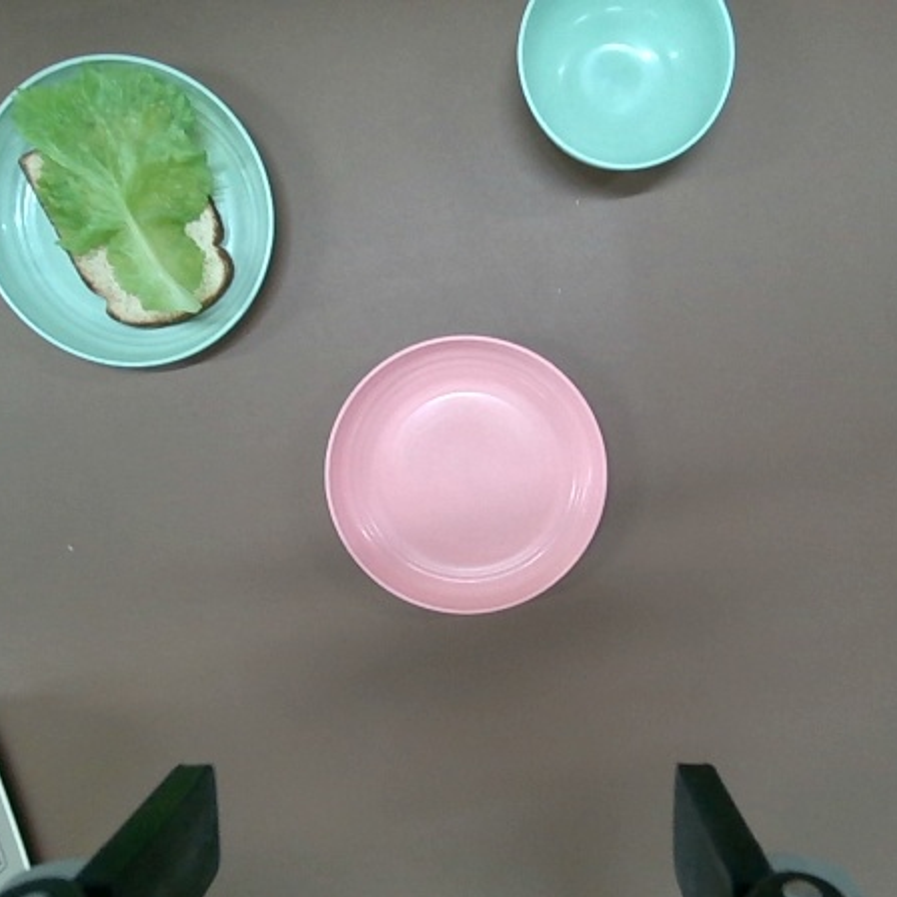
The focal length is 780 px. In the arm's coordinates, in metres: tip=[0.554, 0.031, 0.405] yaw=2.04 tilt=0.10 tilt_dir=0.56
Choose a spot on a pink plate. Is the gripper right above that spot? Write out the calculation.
Pink plate: at (467, 471)
Going straight down, the gripper lands at: (477, 468)
Offset right in the image ≈ -0.008 m
Offset up in the image ≈ -0.002 m
Image right, in the arm's axes = (cos(yaw), sin(yaw)) = (cos(2.04), sin(2.04)) = (-0.452, 0.892)
Image up, in the arm's axes = (-sin(yaw), cos(yaw)) = (-0.892, -0.452)
Move = offset right · image right + offset up · image up = -0.008 · (-0.452, 0.892) + (-0.002) · (-0.892, -0.452) = (0.005, -0.006) m
New position = tip + move = (0.554, 0.031) + (0.005, -0.006) = (0.559, 0.025) m
Length of the move = √(0.005² + (-0.006)²) = 0.008 m
Lined up (within 0.02 m)? 0.008 < 0.02, so yes
